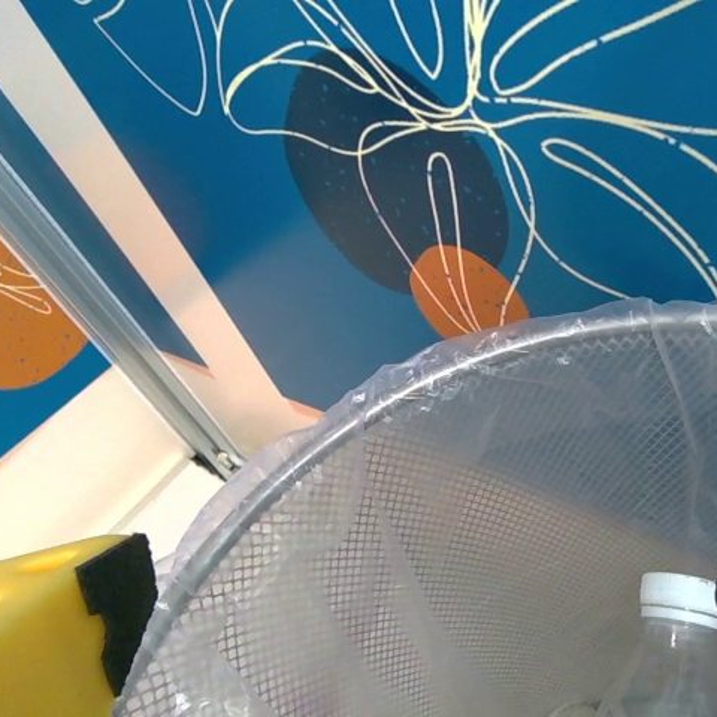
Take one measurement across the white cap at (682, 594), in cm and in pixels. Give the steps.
Actual size ≈ 1.8 cm
Opposite edges: (678, 620), (686, 576)
Size in pixels = √((686 - 678)² + (620 - 576)²) = 45 px
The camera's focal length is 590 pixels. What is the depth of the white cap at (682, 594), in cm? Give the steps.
Distance from the camera = focal length × actual size / size in pixels = 590 × 1.8 / 45 = 23.6 cm
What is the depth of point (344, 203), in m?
0.253
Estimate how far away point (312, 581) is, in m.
0.182
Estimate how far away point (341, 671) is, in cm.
19.1
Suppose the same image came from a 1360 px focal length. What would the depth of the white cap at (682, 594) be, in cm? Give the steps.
Distance from the camera = focal length × actual size / size in pixels = 1360 × 1.8 / 45 = 54.4 cm
